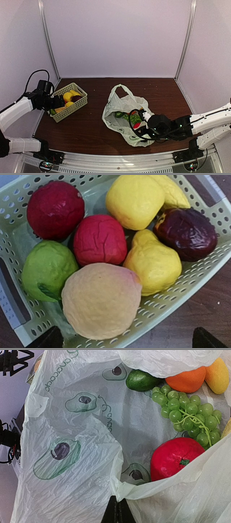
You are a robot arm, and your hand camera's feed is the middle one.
(1) Should the jaws be shifted right to match up with the peach-coloured round fruit at (102,299)? Write 1 for yes and 0 for no.
Solution: 0
(2) Measured only along the gripper's pointing direction, how far away from the fingertips is the peach-coloured round fruit at (102,299)? A rough figure will do.
Solution: The along-axis distance from the fingertips to the peach-coloured round fruit at (102,299) works out to 4 centimeters.
